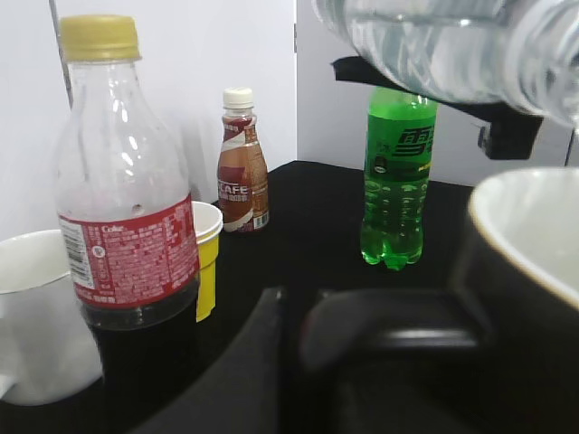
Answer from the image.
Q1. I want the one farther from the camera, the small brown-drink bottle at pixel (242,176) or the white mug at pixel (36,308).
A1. the small brown-drink bottle

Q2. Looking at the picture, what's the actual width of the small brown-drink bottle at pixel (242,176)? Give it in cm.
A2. approximately 5.1 cm

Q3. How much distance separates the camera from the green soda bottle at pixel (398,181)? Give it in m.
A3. approximately 0.378 m

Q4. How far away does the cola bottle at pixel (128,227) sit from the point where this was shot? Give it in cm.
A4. approximately 19.6 cm

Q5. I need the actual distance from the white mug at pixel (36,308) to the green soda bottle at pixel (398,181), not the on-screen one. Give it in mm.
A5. approximately 280 mm

